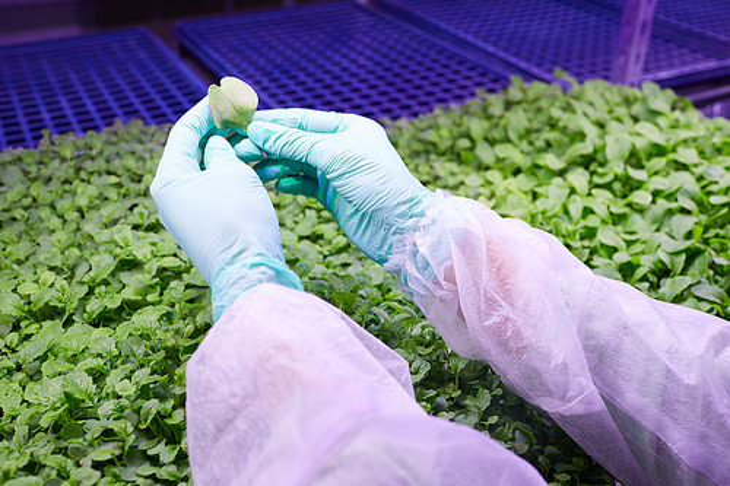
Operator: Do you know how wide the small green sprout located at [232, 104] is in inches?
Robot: 1.6
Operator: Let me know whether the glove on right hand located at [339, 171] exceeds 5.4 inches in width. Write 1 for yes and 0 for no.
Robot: 0
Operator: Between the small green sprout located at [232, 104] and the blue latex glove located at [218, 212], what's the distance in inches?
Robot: 4.9
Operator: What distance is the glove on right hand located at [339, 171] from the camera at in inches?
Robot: 23.4
